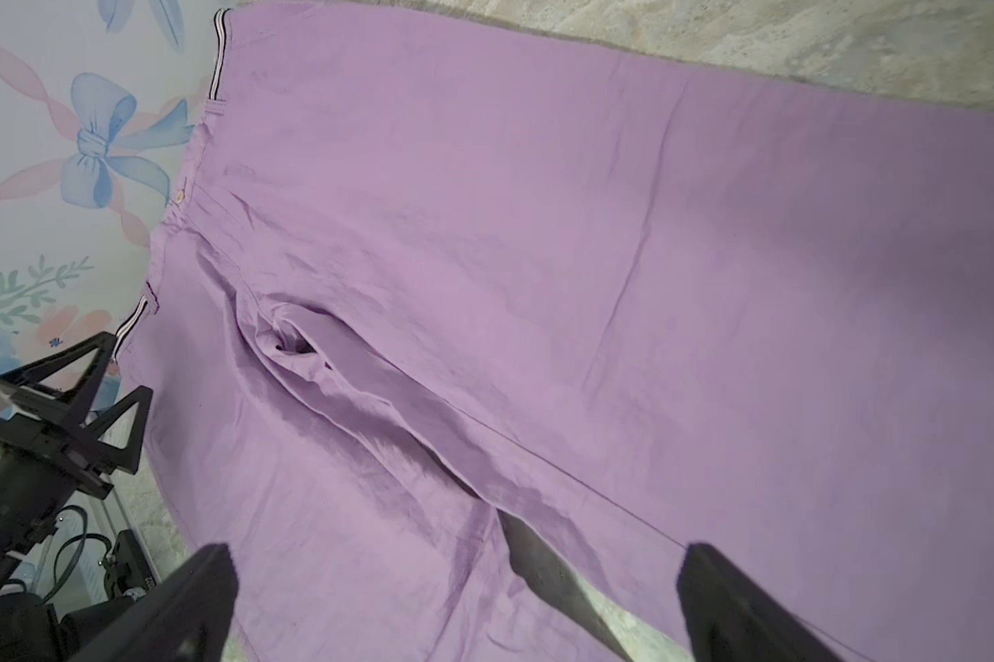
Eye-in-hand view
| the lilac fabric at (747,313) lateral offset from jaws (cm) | 12.1 right |
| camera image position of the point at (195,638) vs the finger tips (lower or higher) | lower |
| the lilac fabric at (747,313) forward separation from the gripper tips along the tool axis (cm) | 11.4 |
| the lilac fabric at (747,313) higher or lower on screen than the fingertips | higher |
